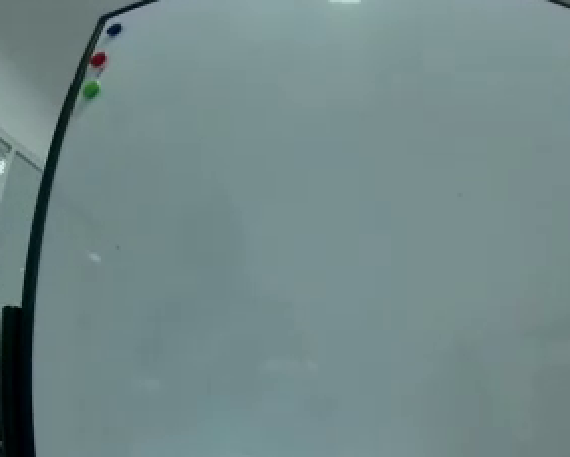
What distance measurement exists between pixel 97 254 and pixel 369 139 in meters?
0.286

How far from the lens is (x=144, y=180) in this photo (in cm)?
30.7

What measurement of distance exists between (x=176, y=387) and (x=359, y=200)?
0.223 meters

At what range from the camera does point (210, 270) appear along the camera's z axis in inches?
9.92

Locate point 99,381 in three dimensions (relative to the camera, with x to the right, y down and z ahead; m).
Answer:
(-0.164, 0.124, 0.214)

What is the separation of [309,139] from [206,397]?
0.255 meters

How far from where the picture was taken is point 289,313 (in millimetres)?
232

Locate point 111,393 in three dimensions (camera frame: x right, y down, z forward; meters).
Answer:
(-0.150, 0.133, 0.209)

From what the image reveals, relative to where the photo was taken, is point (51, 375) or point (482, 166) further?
point (482, 166)

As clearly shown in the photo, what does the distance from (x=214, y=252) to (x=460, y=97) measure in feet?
1.052

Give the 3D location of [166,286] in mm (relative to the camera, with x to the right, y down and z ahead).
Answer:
(-102, 46, 247)

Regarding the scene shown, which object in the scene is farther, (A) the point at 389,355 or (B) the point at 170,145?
(B) the point at 170,145

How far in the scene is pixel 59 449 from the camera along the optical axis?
0.185m

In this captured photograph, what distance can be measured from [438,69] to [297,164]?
0.751 feet

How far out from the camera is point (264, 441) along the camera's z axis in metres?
0.185

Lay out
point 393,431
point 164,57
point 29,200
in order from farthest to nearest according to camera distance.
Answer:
point 29,200 → point 164,57 → point 393,431

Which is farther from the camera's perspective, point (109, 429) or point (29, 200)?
point (29, 200)

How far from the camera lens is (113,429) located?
193mm

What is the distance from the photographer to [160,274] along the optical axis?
25.3cm

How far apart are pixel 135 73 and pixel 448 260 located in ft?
1.459

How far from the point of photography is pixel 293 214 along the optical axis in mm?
273

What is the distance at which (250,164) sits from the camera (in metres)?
0.302

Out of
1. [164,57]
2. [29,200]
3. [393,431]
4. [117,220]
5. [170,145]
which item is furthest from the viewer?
[29,200]
